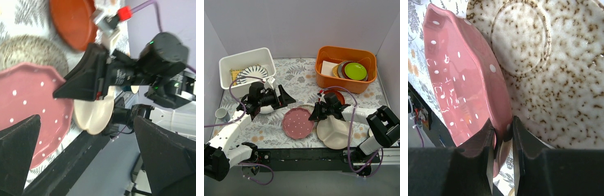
What is the distance between the camera and the pink plate at [14, 110]? Answer: 254mm
Could you work out the distance between the pink plate at [14, 110] and pixel [39, 84]? Answer: 62mm
Does pixel [154, 44] or pixel [190, 41] sit farther from the camera? Answer: pixel [190, 41]
Estimate how far from the lens pixel [151, 181] is. Answer: 111mm
